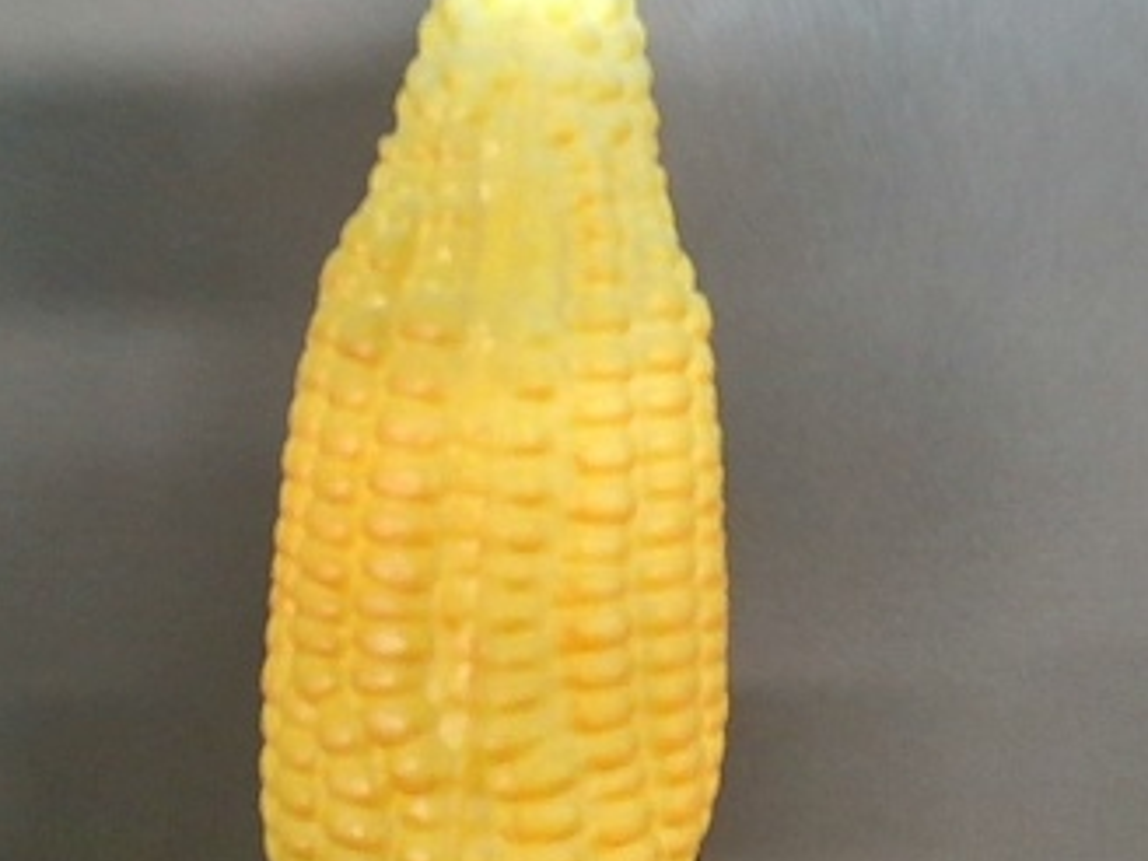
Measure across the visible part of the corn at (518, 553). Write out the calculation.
Actual span ≈ 4.0 cm
Opposite edges: (278, 553), (722, 553)
Apparent span = 722 - 278 = 444 px
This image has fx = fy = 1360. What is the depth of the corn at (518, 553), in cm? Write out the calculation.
Depth = focal length * actual span / apparent span = 1360 * 4.0 / 444 = 12.3 cm
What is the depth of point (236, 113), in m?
0.151
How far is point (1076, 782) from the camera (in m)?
0.175
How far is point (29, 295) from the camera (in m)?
0.157
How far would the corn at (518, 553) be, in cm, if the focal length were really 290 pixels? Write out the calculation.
Depth = focal length * actual span / apparent span = 290 * 4.0 / 444 = 2.6 cm
